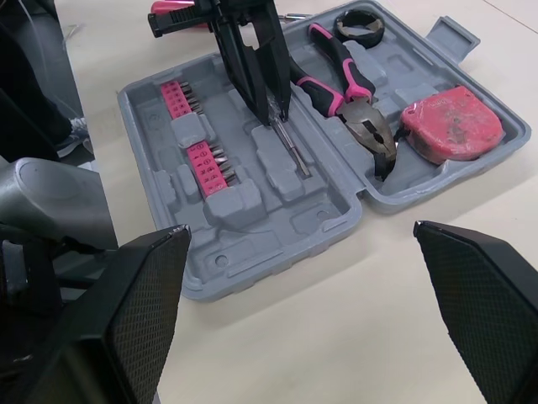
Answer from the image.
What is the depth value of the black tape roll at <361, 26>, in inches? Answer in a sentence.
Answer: The estimated depth of the black tape roll at <361, 26> from the camera is 12.2 in.
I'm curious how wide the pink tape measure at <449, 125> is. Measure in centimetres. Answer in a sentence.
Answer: A gripper closing on the pink tape measure at <449, 125> needs an opening of about 5.9 cm.
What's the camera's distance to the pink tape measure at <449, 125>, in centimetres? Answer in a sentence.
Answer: The range from the camera to the pink tape measure at <449, 125> is 22.4 cm.
